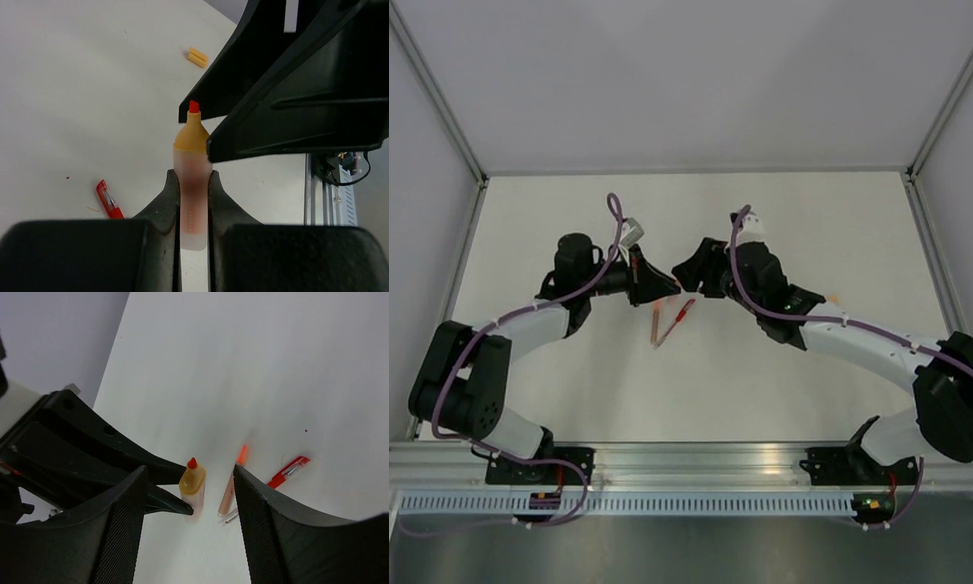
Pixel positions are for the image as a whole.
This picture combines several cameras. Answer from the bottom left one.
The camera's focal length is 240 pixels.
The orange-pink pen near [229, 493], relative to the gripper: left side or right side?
right
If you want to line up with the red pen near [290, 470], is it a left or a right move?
right
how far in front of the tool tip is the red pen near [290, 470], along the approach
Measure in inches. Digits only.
2.9
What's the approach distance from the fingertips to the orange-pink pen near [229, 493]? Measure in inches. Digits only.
2.9
